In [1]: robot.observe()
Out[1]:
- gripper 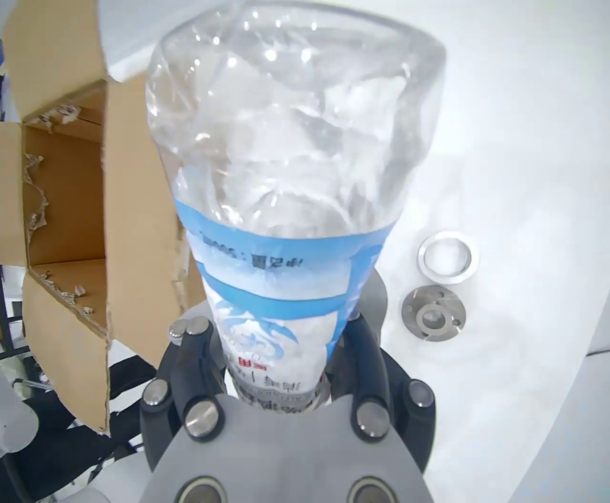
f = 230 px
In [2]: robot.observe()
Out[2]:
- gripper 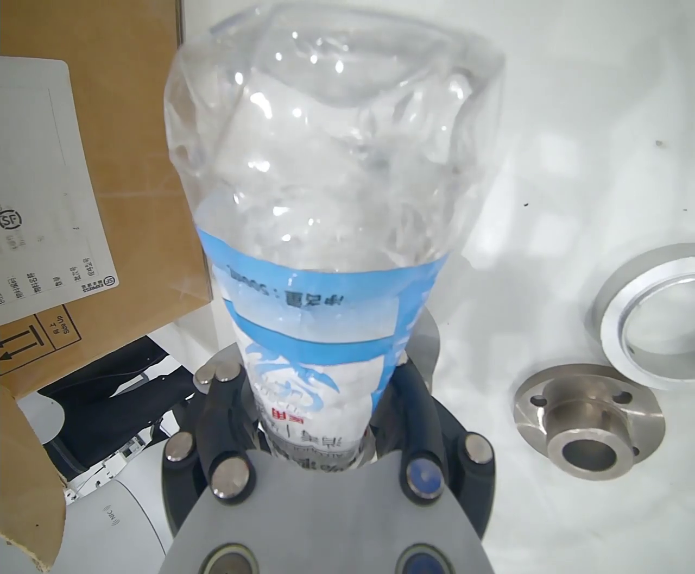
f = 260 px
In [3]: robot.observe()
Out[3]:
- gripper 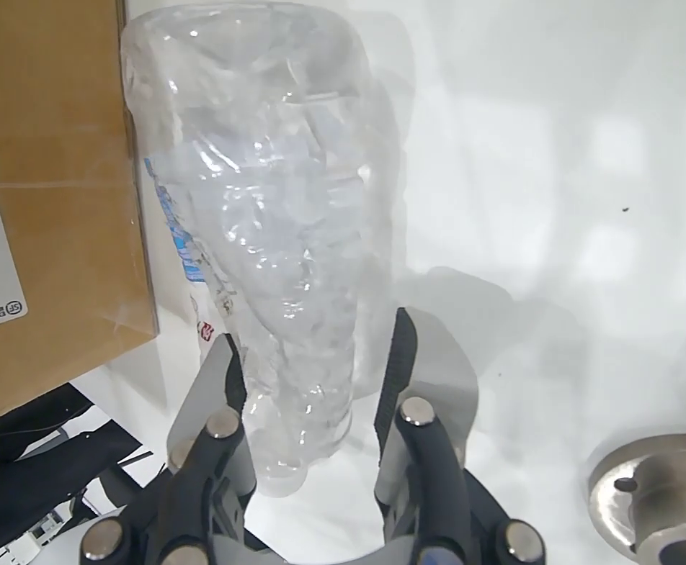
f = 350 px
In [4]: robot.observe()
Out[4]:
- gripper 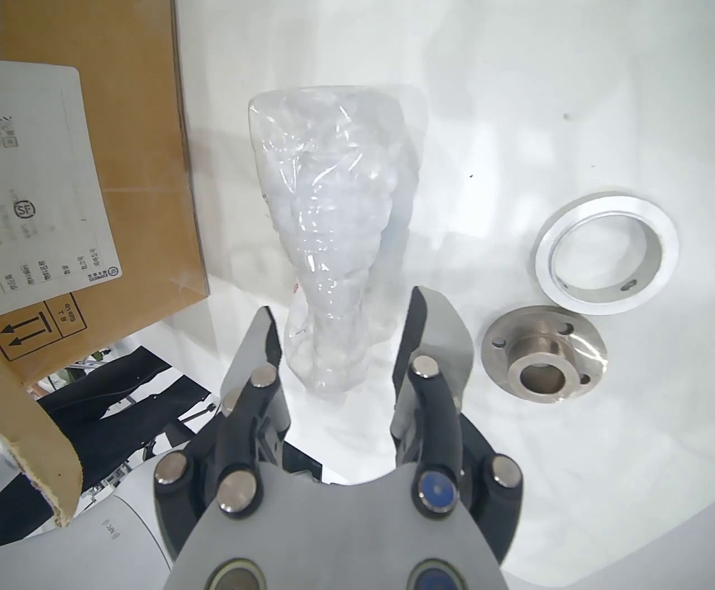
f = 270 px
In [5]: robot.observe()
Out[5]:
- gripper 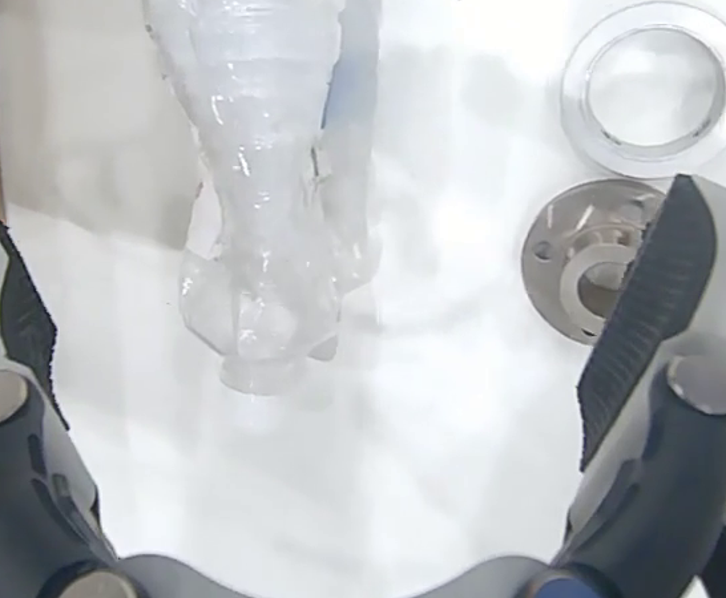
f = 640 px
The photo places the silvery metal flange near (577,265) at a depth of 19.7 centimetres.
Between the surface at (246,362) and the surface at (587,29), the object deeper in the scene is the surface at (246,362).
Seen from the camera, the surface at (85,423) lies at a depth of 36.5 centimetres.
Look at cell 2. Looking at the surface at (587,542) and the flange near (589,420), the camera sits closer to the flange near (589,420).
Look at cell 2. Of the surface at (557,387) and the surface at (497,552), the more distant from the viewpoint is the surface at (497,552).
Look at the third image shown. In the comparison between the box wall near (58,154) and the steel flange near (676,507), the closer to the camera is the steel flange.
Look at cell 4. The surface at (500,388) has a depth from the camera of 16.9 centimetres.
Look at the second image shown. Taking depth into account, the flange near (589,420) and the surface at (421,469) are 8.9 centimetres apart.
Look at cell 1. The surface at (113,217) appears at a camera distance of 17.8 centimetres.
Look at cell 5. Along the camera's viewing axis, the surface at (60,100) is 27.6 centimetres out.
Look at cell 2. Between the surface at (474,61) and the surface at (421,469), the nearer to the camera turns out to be the surface at (421,469).
